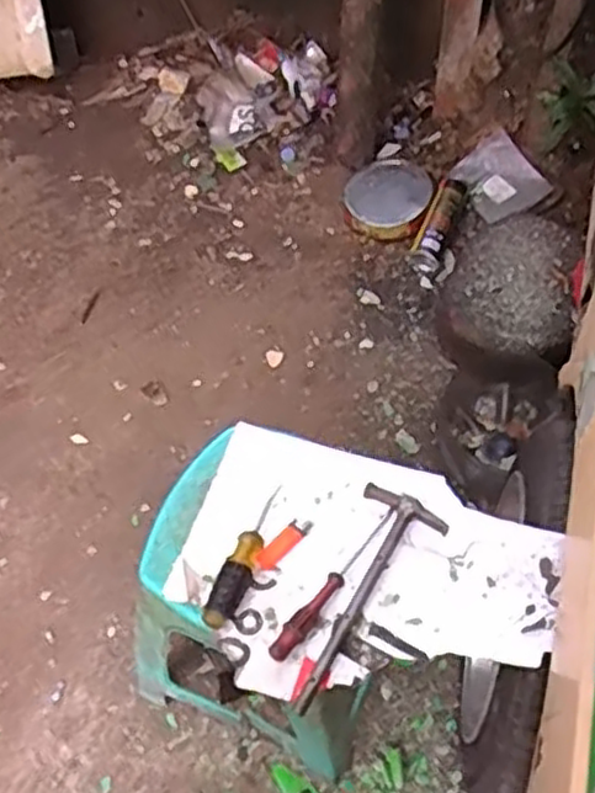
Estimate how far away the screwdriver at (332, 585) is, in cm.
90.2
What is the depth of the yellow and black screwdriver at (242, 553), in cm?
91.2
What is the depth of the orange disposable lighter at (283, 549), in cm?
93.3
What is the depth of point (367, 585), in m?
0.889
